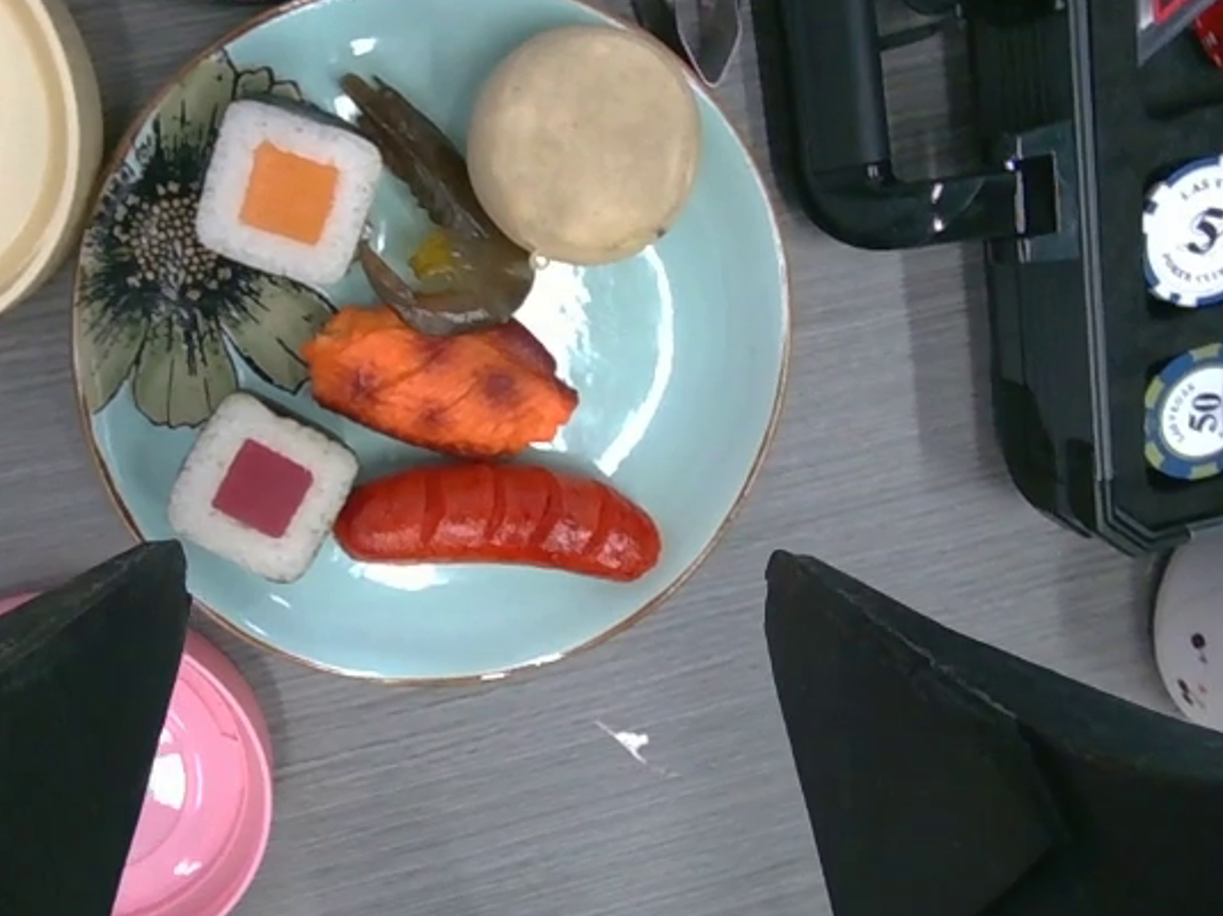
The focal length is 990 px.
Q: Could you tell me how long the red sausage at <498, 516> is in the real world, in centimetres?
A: 9.1
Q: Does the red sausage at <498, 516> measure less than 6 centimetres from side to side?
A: Yes.
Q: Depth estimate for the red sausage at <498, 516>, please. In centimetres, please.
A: 27.3
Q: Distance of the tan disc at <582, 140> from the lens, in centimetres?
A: 24.2
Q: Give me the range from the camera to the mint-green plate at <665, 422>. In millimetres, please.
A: 295
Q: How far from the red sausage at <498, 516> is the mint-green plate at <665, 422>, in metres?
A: 0.061
